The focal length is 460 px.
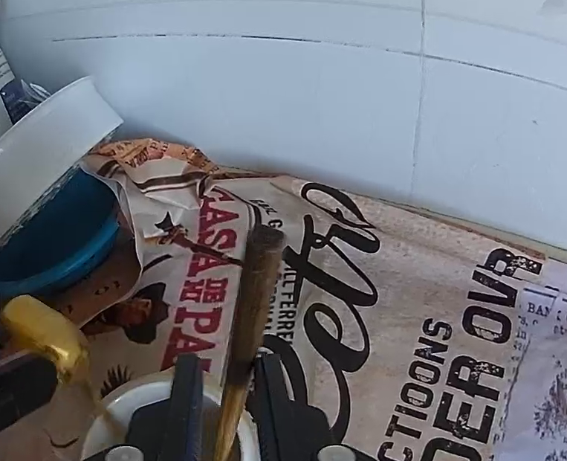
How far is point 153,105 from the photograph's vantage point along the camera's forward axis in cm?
38.2

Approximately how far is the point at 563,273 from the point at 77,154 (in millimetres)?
343

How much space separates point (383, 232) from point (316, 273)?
0.205 ft

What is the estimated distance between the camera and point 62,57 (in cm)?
37.5

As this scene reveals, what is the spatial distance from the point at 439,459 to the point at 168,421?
235mm

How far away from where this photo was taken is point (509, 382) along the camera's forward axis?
287 mm

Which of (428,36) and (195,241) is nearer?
(428,36)

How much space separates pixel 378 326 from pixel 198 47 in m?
0.246

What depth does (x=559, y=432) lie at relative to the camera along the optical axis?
25.5 centimetres

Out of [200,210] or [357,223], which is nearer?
[357,223]

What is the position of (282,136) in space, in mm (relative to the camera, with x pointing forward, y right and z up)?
(353, 0, 73)

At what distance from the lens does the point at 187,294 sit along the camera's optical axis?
14.29 inches

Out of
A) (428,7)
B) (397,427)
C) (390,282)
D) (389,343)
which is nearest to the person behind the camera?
(428,7)

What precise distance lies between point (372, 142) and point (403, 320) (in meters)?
0.132

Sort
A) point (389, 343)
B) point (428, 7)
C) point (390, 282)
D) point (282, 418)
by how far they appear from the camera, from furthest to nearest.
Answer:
point (390, 282)
point (389, 343)
point (428, 7)
point (282, 418)

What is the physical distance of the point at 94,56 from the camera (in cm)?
36.3

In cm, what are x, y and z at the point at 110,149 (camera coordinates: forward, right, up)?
(31.1, -12.3, 6.0)

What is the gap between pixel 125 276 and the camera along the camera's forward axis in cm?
34.7

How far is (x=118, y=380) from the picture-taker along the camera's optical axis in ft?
1.026

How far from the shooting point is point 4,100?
307 mm

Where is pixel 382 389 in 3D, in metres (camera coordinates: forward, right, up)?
(0.296, 0.070, -0.106)

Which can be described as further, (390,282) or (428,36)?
(390,282)

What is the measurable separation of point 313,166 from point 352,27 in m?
0.124
